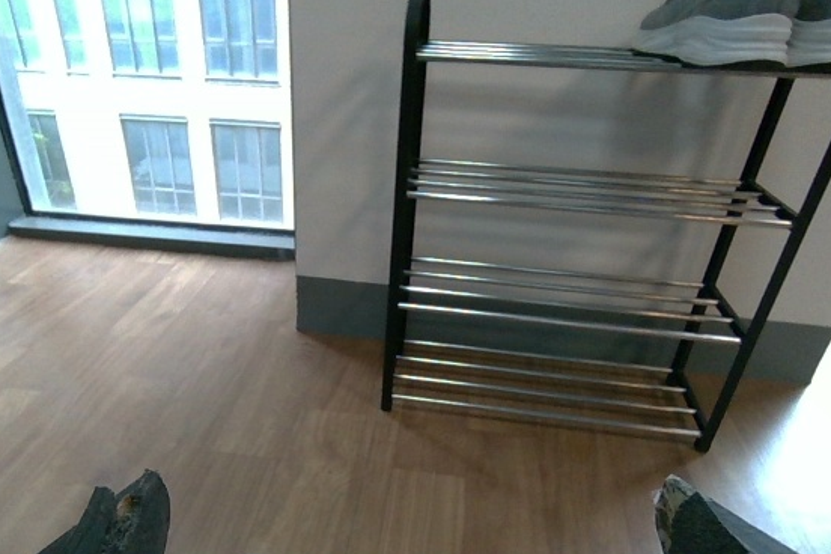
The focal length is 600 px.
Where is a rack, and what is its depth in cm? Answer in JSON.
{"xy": [459, 374], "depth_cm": 105.1}
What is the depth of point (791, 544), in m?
0.733
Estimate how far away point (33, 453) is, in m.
0.864
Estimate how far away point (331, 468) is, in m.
0.841
